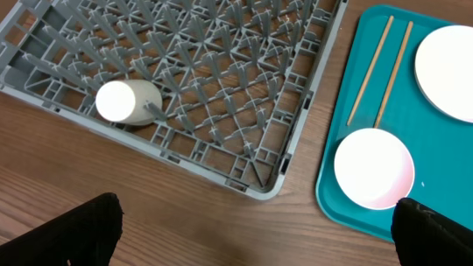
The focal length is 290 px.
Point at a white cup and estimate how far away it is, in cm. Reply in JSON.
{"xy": [123, 95], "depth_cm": 39.2}
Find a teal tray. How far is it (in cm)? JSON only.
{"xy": [464, 153], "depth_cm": 47.6}
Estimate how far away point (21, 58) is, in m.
0.474
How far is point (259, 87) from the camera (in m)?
0.503
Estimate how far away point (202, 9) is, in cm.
53.9
